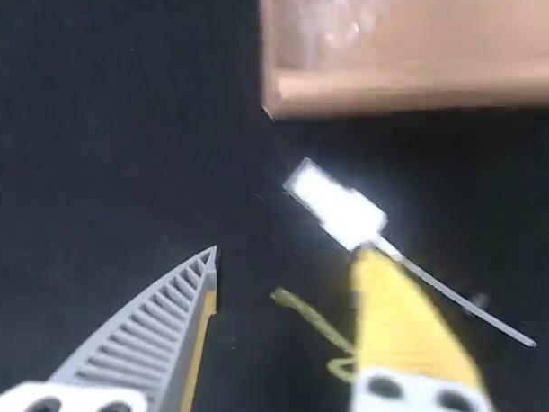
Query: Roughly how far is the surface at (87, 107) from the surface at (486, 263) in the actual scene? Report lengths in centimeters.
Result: 19.7
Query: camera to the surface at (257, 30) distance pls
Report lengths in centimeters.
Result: 18.8
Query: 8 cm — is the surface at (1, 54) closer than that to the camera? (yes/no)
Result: no
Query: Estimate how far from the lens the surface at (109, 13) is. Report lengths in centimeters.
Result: 18.7
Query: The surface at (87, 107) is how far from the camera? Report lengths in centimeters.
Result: 18.6
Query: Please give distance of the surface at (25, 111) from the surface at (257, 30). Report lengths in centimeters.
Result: 11.2
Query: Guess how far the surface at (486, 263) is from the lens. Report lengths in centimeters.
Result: 19.3
